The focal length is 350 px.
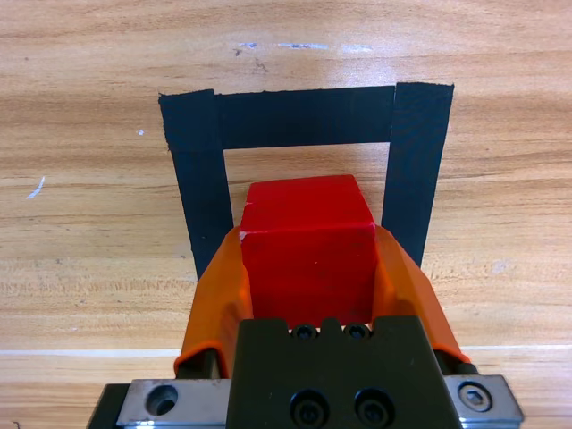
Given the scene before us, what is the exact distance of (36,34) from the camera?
115 millimetres

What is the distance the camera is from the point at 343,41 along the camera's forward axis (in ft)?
0.374

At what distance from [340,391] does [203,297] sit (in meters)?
0.051

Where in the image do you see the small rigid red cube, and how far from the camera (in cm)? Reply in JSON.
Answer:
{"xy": [308, 245], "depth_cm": 10.7}

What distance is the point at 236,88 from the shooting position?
0.400ft

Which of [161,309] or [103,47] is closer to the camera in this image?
[103,47]

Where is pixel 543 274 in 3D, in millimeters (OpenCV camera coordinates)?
(118, 26, 158)

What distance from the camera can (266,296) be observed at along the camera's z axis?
0.116m

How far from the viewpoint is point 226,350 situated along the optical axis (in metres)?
0.089

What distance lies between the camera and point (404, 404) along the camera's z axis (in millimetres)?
63

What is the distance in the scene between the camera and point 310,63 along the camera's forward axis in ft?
0.386

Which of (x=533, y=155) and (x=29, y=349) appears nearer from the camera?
(x=533, y=155)

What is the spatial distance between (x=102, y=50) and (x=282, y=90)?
0.203ft

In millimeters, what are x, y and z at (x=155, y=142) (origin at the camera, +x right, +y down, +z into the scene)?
(-49, -28, 132)

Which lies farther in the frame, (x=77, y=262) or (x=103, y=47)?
(x=77, y=262)

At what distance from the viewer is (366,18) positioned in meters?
0.110

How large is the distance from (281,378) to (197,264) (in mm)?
100
